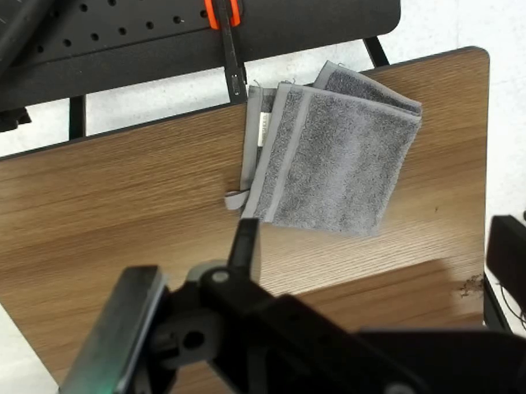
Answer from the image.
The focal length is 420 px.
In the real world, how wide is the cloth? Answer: Maybe 15.5 centimetres.
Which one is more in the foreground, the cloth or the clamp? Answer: That would be the clamp.
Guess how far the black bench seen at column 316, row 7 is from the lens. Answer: Close to 41.4 centimetres.
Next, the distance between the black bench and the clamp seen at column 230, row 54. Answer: Approximately 9.9 centimetres.
